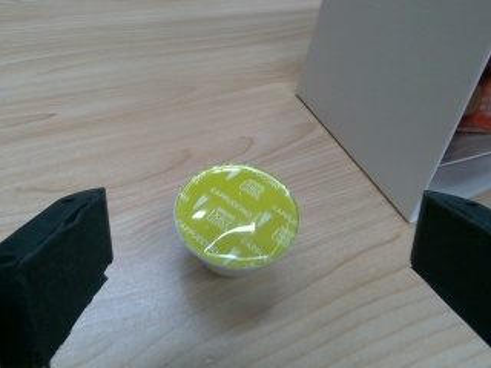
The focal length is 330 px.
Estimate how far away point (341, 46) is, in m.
0.198
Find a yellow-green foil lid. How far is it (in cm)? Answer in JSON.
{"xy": [237, 215], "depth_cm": 13.9}
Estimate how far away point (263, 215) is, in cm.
14.0
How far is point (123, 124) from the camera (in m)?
0.218
